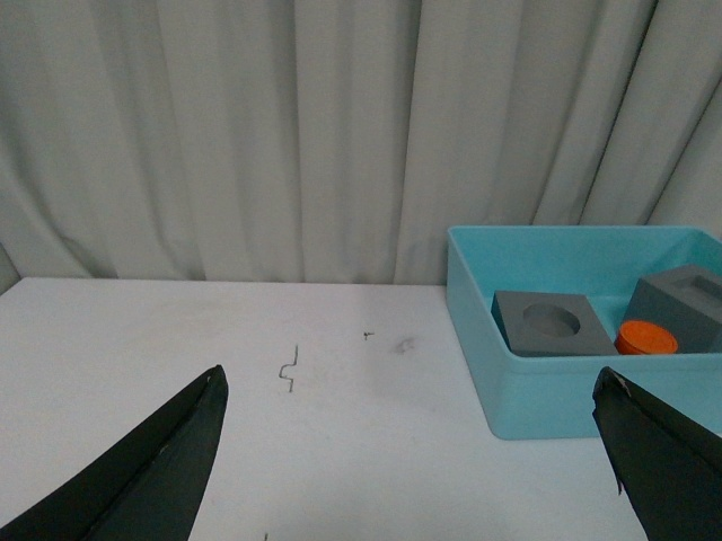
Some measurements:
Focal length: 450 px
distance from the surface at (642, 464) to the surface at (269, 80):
46.0 cm
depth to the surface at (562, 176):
51.1 cm
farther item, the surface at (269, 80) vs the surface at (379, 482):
The surface at (269, 80)
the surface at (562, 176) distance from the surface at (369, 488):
39.2 cm
